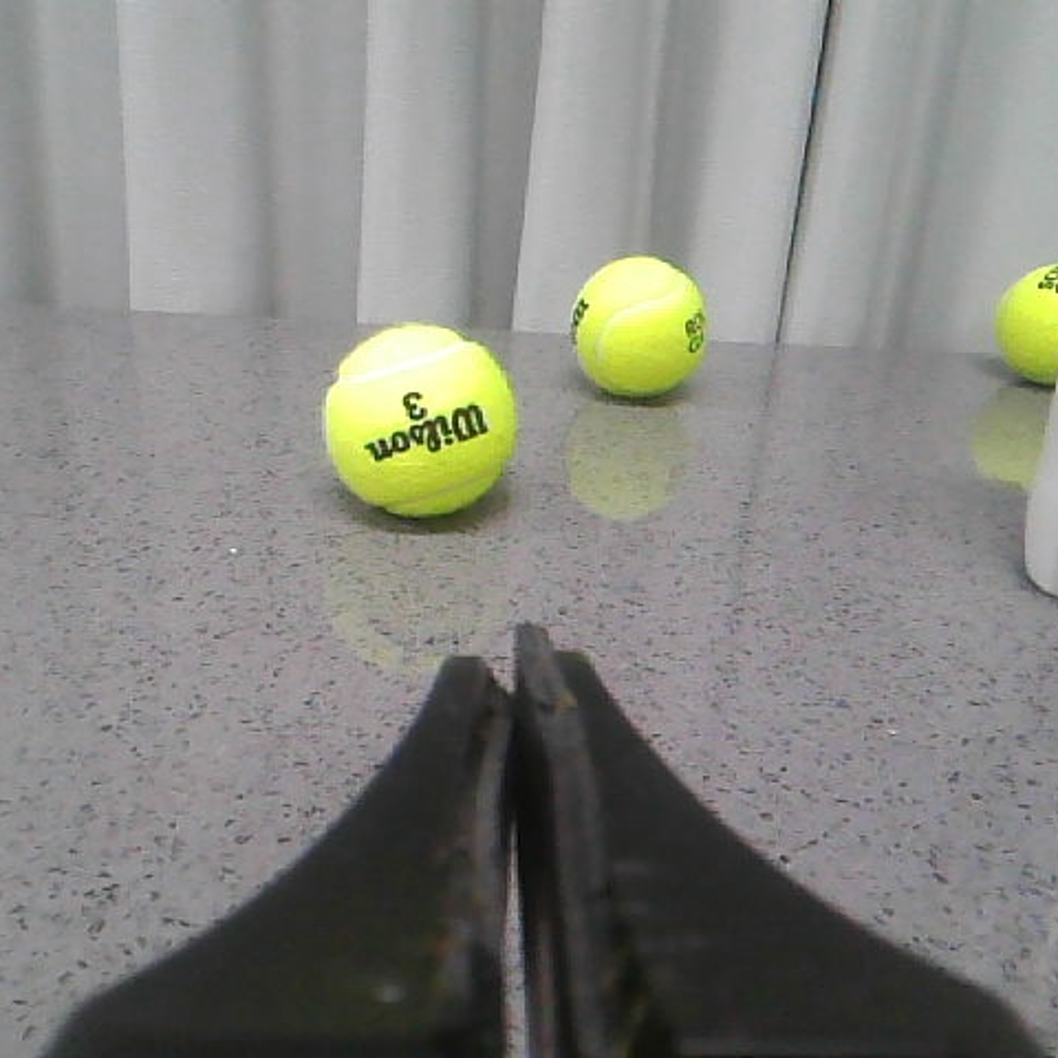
Does the width of the tennis ball at (422, 408) exceed 5 cm? Return JSON. -> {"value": true}
Range to the tennis ball at (422, 408) (cm)? Return JSON. -> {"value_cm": 35.8}
